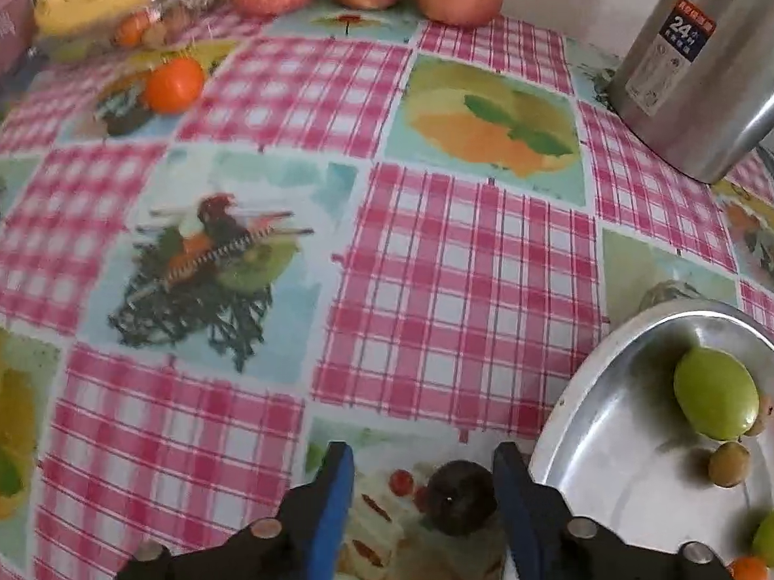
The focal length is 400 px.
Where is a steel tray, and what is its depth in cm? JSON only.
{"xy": [618, 425], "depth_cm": 15.8}
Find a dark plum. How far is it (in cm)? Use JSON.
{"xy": [461, 497], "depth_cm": 12.5}
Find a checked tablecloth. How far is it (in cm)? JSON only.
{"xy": [454, 268], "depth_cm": 17.1}
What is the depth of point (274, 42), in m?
0.210
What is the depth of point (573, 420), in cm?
12.6
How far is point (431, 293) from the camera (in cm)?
16.5
